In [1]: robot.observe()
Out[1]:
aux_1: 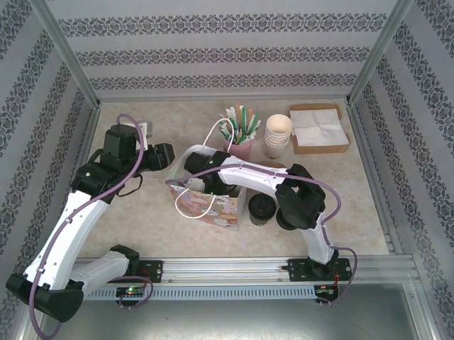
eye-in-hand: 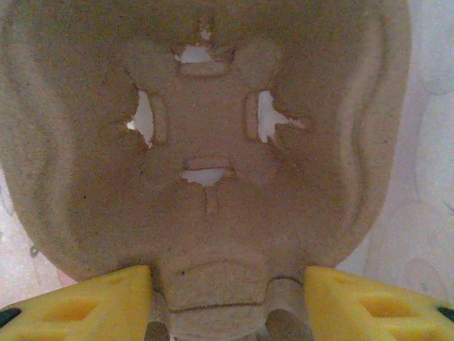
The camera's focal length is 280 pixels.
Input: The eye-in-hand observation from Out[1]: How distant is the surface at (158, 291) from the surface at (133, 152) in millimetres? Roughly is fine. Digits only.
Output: 49
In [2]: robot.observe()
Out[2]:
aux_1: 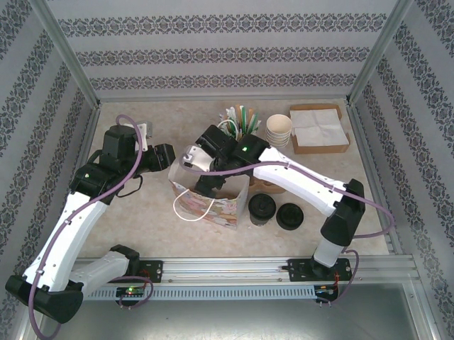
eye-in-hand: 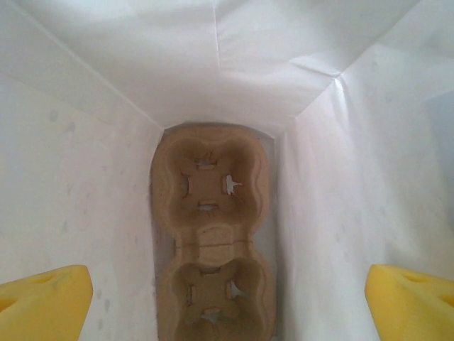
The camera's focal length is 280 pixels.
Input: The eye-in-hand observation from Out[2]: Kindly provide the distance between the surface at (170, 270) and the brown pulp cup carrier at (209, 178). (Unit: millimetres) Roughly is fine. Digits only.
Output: 94
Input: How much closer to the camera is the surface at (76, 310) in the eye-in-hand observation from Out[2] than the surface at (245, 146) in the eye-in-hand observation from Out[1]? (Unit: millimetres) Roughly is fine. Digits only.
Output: 32
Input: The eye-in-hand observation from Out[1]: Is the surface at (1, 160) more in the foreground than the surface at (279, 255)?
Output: yes
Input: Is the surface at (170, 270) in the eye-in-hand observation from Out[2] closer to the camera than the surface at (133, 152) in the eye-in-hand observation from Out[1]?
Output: no
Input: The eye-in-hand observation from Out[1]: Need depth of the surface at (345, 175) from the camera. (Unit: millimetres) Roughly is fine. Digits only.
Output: 78
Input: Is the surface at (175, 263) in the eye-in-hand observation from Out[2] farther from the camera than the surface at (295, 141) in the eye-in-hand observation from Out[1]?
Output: yes
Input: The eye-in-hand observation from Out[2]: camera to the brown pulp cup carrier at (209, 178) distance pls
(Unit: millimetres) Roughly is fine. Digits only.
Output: 279
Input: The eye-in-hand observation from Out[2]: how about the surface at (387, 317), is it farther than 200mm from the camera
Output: no
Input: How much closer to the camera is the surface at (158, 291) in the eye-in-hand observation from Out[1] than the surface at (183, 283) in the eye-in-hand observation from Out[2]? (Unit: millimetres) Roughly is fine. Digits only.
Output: 177
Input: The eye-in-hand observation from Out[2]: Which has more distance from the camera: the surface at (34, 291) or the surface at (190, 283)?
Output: surface at (190, 283)
